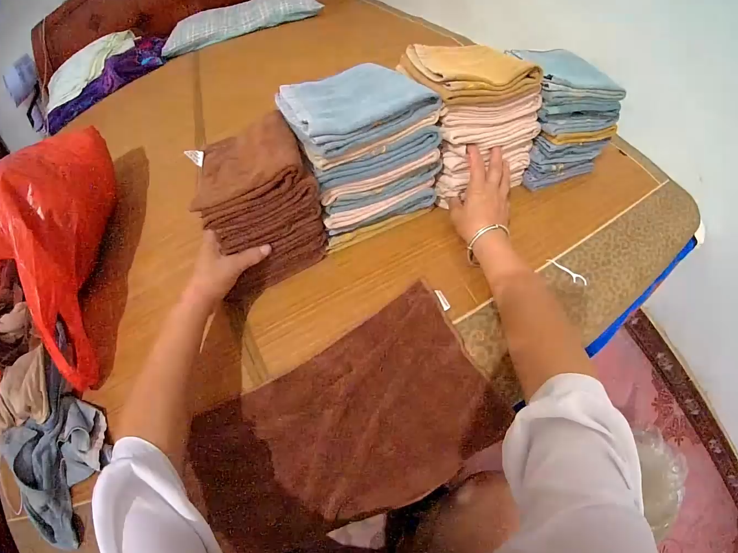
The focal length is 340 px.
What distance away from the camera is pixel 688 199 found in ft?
1.540

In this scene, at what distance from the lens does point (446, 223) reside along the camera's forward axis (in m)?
0.479

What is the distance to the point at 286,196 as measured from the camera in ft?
1.187

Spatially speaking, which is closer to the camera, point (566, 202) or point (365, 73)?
point (365, 73)

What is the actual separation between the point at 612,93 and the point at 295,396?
0.634 meters

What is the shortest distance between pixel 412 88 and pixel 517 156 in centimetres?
21.2

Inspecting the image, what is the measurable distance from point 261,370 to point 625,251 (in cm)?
56.8

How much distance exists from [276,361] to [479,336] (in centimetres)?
25.3

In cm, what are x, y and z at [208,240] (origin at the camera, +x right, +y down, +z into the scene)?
(-20.0, -4.2, 38.0)

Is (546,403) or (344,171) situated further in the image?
(344,171)

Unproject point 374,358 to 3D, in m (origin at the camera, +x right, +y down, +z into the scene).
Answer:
(0.005, 0.097, 0.388)

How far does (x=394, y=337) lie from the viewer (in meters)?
0.402

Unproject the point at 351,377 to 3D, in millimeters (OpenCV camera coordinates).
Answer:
(-23, 117, 380)

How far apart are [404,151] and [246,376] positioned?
13.34 inches

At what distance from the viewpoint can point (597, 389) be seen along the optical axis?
0.237 m

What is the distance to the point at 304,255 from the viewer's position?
444 millimetres

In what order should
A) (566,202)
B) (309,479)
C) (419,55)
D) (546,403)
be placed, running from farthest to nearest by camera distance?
(566,202) → (419,55) → (309,479) → (546,403)

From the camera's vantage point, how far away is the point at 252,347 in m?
0.406

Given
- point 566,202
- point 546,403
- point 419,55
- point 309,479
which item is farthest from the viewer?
point 566,202

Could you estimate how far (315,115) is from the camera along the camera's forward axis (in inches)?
14.44

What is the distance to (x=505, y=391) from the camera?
0.366 meters

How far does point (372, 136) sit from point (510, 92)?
200 mm

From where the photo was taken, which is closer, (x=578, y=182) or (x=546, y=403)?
(x=546, y=403)
